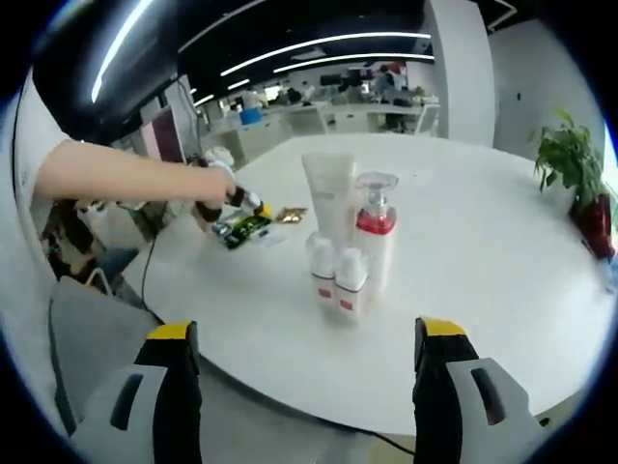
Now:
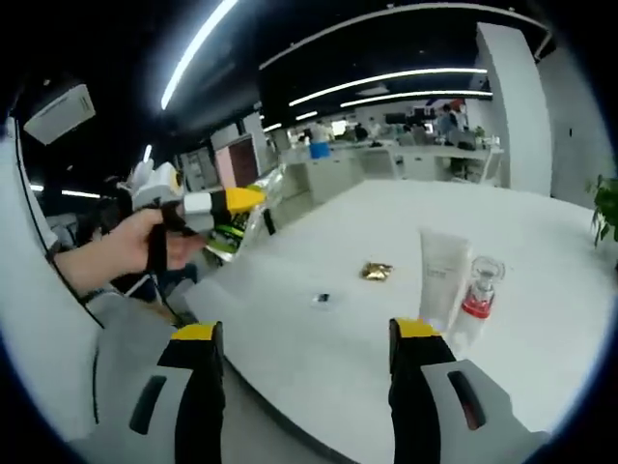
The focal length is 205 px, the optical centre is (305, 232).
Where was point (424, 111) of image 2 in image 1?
[360, 72]
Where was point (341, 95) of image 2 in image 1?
[274, 61]
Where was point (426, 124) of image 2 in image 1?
[362, 84]
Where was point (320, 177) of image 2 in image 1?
[250, 141]
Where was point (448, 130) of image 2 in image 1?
[384, 89]
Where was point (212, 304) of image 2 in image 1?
[148, 274]
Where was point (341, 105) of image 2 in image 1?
[274, 71]
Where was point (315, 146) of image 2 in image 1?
[246, 112]
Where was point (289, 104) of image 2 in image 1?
[220, 75]
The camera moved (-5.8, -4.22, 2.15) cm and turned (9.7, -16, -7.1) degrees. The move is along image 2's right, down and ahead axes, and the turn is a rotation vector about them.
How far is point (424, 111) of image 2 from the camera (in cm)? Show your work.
Same point in image 1: (360, 72)
Lens distortion: too large to triangulate
Depth ~ 351.1 cm
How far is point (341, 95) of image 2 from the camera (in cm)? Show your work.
Same point in image 1: (274, 61)
Lens distortion: too large to triangulate
Depth ~ 410.6 cm
